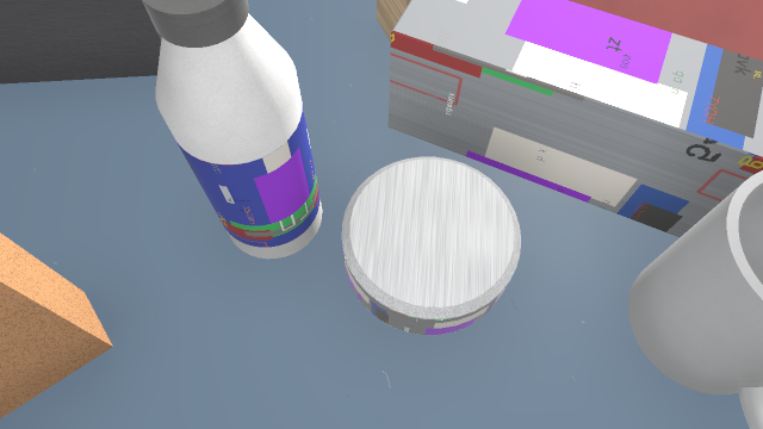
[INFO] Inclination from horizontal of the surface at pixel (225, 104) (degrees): 66 deg
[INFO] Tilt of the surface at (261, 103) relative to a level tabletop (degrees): 66 deg
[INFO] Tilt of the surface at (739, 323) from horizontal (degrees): 90 deg
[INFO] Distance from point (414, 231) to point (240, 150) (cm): 9.3 cm
